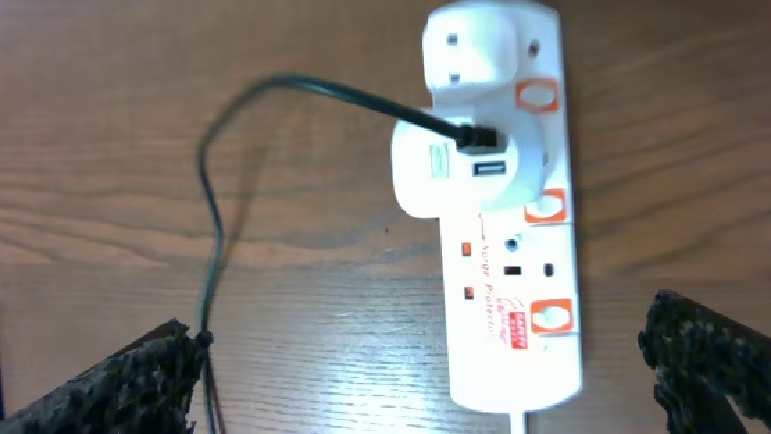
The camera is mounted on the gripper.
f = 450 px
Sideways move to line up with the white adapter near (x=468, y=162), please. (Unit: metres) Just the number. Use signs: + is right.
0.029

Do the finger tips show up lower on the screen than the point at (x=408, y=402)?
nope

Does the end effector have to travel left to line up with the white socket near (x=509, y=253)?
nope

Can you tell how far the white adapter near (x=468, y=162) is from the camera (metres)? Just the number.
0.197

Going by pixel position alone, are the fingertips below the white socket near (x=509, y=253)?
yep

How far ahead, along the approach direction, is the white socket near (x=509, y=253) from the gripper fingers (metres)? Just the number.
0.119

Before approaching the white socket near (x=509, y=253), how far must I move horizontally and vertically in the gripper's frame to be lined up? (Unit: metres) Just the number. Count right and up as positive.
[0.053, -0.055]

